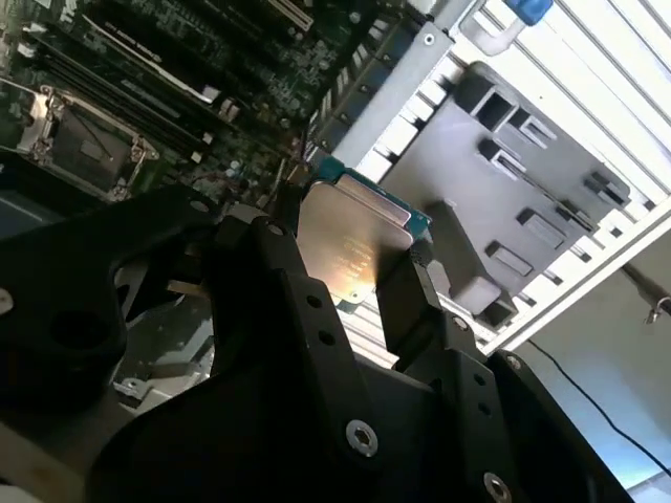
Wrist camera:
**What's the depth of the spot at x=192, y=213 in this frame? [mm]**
Around 102mm.

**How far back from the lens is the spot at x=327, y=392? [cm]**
Around 6.6cm.

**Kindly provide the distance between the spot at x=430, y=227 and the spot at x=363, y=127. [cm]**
Around 21.9cm.

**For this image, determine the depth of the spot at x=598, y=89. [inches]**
Around 14.7in.

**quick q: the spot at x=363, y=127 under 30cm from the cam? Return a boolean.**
True

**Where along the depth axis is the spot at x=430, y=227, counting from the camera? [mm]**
Around 413mm.

